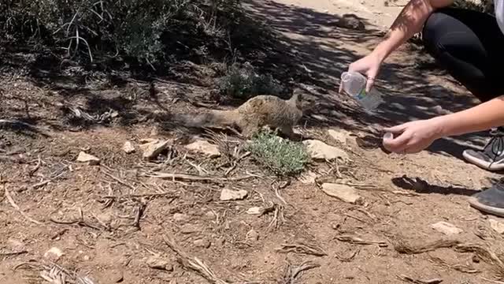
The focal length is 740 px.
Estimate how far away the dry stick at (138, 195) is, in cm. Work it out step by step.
Opposite edges: (102, 196), (174, 194)
Real size ≈ 27.3 cm
Size in the image = sqrt((174 - 102)^2 + (196 - 194)^2) = 72 px
Depth = focal length * real size / size in the image = 740 * 27.3 / 72 = 280.6 cm
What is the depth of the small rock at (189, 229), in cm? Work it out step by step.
Opposite edges: (180, 229), (200, 229)
Real size ≈ 7.4 cm
Size in the image = 200 - 180 = 20 px
Depth = focal length * real size / size in the image = 740 * 7.4 / 20 = 273.8 cm
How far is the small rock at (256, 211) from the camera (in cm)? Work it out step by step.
Opposite edges: (246, 211), (263, 211)
Real size ≈ 6.8 cm
Size in the image = 263 - 246 = 17 px
Depth = focal length * real size / size in the image = 740 * 6.8 / 17 = 296.0 cm
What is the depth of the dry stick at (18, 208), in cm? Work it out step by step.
Opposite edges: (2, 186), (39, 224)
Real size ≈ 19.0 cm
Size in the image = sqrt((39 - 2)^2 + (224 - 186)^2) = 53 px
Depth = focal length * real size / size in the image = 740 * 19.0 / 53 = 265.3 cm
